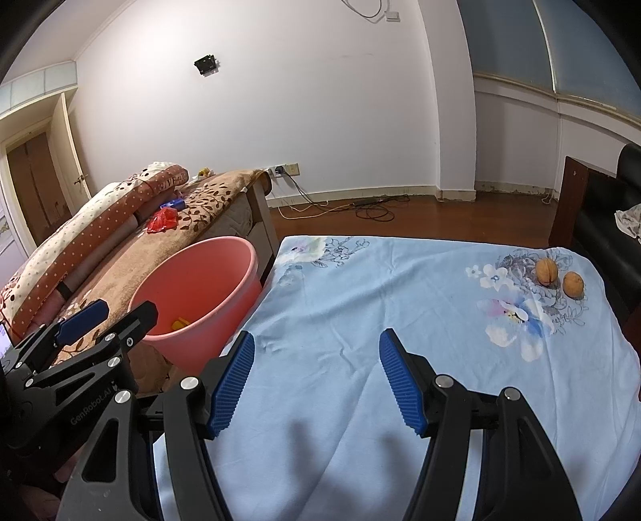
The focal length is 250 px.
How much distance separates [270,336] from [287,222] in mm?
1461

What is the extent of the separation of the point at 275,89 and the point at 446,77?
1116 millimetres

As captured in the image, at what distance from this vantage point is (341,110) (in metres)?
1.373

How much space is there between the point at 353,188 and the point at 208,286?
1504 millimetres

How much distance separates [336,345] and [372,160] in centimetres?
161.3

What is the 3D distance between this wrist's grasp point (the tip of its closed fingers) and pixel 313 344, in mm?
125

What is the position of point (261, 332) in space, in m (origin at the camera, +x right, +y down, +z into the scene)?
(-0.063, 0.067, 0.262)

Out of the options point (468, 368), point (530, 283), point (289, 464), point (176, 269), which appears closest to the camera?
point (289, 464)

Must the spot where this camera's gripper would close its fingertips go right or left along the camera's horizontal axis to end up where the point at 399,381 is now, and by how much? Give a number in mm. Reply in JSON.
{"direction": "right", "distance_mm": 31}

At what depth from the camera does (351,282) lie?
0.312 meters

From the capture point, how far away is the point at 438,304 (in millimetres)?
258

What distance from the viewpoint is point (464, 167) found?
1363 millimetres

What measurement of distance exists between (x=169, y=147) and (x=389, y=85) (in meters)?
1.786

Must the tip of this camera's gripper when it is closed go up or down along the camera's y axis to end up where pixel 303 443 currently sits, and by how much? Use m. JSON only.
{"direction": "down", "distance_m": 0.104}

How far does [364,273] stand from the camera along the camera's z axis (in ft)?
1.046

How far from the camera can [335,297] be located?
29.8 cm

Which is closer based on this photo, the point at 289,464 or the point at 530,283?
the point at 289,464

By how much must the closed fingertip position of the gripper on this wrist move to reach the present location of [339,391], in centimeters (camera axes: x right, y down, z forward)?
(1.7, 7.1, 7.4)

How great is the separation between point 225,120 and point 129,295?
5.354 ft

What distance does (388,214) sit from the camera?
1.502 metres

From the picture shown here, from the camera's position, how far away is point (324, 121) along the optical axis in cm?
144.0

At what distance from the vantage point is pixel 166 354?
260mm

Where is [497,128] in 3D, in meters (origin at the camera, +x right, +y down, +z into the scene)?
(1.360, -1.094, 1.268)

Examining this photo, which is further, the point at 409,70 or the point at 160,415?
the point at 409,70

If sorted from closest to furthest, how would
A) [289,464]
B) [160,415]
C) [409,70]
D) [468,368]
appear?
[160,415] → [289,464] → [468,368] → [409,70]

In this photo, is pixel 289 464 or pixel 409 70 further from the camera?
pixel 409 70

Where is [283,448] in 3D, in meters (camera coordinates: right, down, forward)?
(-0.029, 0.146, 0.165)
